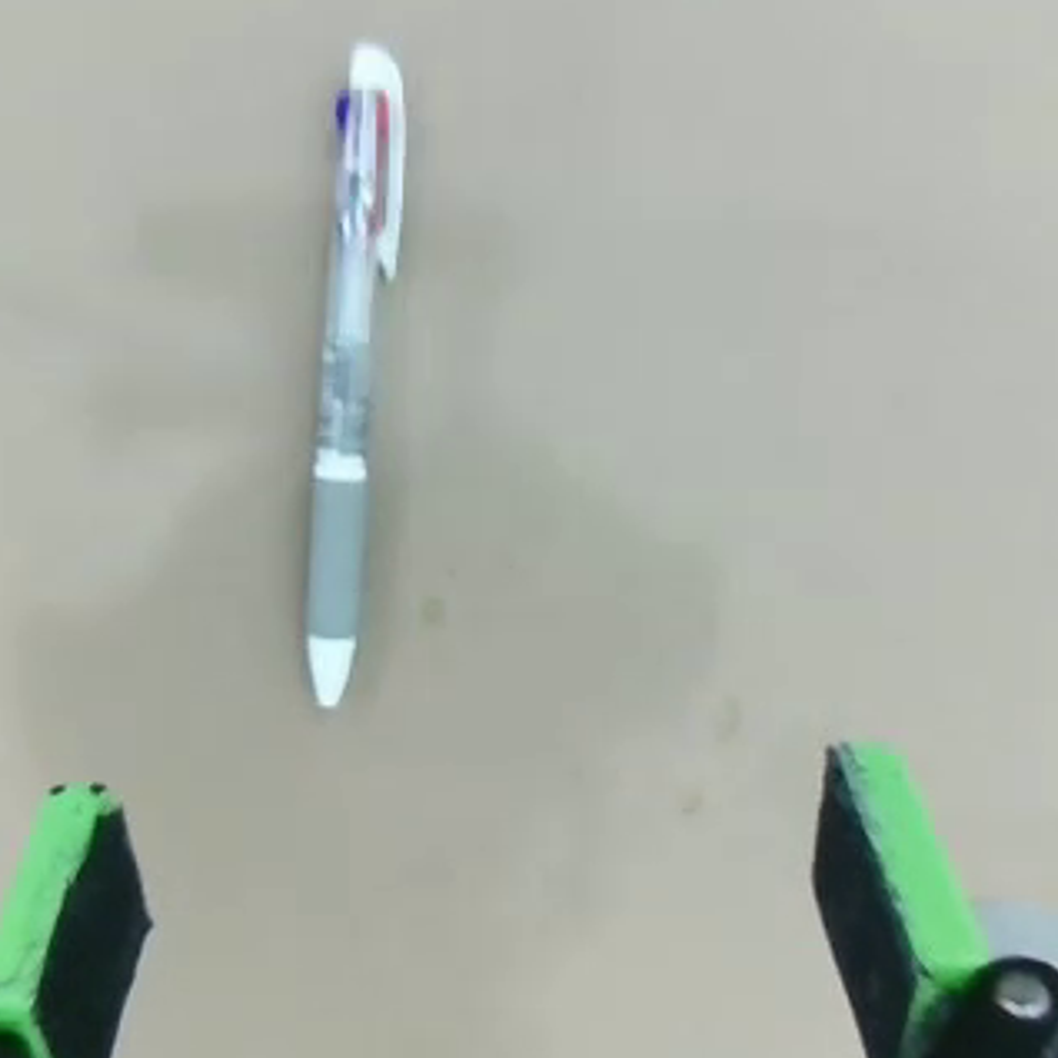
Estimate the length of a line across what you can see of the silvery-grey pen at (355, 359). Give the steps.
Actual size ≈ 14.1 cm
Endpoints: (330, 707), (379, 47)
Apparent size = √((379 − 330)² + (707 − 47)²) = 662 px
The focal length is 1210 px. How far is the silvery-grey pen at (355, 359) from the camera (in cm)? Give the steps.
Depth = focal length × actual size / apparent size = 1210 × 14.1 / 662 = 25.8 cm
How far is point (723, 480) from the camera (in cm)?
27.0
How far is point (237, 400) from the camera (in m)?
0.250
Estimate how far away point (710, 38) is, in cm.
25.7
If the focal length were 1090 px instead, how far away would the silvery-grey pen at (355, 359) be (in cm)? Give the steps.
Depth = focal length × actual size / apparent size = 1090 × 14.1 / 662 = 23.2 cm
